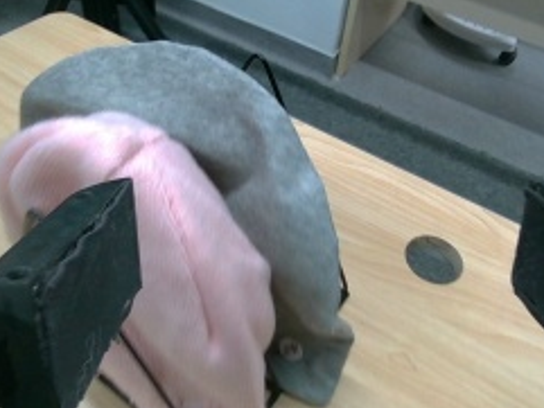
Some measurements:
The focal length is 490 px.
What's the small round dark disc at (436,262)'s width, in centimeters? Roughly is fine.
5
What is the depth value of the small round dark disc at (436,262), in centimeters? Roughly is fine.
42
